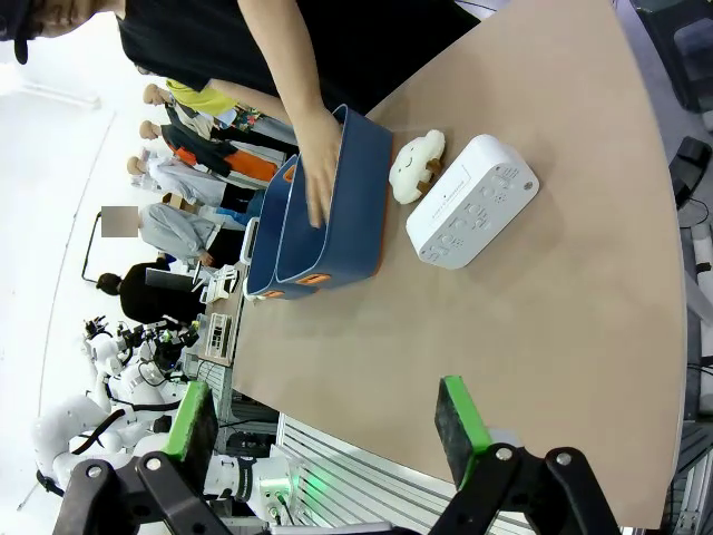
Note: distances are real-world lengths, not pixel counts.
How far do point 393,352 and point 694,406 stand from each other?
0.98 m

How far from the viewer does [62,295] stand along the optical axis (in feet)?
14.44

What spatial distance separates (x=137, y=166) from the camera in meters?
3.15

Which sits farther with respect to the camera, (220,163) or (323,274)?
(220,163)

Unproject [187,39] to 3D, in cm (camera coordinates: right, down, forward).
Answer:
(-33.1, -46.0, 64.5)

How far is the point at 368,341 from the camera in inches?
22.24

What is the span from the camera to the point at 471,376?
382 millimetres

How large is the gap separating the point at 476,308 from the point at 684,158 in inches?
45.06

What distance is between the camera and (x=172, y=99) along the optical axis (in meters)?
2.62

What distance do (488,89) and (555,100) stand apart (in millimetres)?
118

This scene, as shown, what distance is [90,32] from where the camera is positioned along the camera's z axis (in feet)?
11.82

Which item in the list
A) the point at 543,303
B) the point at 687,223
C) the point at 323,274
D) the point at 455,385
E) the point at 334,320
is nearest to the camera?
the point at 455,385

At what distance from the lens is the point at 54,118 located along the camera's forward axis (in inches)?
175.13

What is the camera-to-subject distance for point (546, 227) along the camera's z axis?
34.2 cm

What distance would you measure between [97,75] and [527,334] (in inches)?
241.77

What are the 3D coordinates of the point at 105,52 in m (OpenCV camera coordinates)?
(-3.293, -2.907, 3.968)

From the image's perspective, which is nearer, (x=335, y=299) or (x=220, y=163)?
(x=335, y=299)

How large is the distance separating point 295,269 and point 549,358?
0.49 metres

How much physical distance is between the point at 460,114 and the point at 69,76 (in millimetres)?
6170

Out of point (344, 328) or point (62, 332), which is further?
point (62, 332)

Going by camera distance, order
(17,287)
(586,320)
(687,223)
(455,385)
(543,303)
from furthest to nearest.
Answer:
(17,287), (687,223), (543,303), (586,320), (455,385)

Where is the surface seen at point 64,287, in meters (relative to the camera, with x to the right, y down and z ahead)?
(-3.937, 0.155, 4.421)

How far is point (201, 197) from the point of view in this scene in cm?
326.6
